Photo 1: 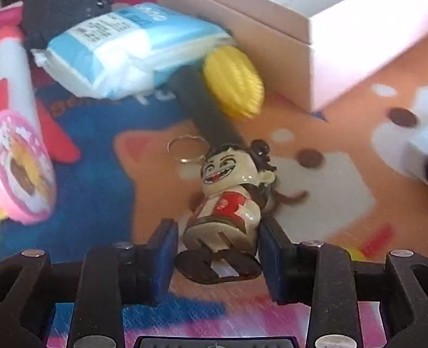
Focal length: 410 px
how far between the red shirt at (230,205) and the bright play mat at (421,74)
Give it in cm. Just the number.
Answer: 22.9
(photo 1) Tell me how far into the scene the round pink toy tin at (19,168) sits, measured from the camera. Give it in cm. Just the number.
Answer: 17.5
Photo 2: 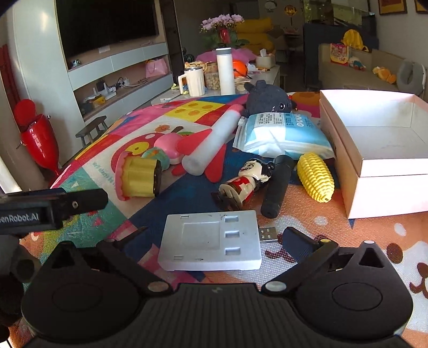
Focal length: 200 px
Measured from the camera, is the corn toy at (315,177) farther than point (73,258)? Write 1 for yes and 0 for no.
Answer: 1
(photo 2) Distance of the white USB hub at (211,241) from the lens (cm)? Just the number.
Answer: 12.8
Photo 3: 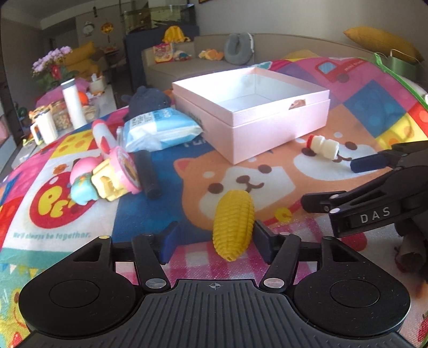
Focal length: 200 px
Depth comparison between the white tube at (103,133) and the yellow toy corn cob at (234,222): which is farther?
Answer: white tube
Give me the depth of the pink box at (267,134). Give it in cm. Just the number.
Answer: 24.1
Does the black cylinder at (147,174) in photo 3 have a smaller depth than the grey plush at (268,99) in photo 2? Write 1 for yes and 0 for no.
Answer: 1
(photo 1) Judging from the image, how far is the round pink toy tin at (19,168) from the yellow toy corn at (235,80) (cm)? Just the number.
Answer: 13.1
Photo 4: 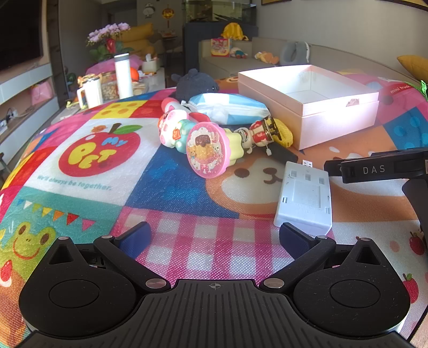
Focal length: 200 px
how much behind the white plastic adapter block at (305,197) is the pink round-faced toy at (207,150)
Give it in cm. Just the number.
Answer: 3.0
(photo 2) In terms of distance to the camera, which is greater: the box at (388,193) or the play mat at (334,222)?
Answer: play mat
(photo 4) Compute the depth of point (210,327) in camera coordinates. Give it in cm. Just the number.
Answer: 4.1
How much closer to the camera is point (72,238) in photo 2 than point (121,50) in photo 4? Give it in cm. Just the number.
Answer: 109.2
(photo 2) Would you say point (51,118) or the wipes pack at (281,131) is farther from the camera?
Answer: point (51,118)
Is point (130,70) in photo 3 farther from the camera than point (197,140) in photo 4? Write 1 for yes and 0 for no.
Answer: 1
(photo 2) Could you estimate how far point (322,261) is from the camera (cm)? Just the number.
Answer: 6.8
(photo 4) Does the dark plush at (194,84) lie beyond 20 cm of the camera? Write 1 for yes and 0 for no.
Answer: 1
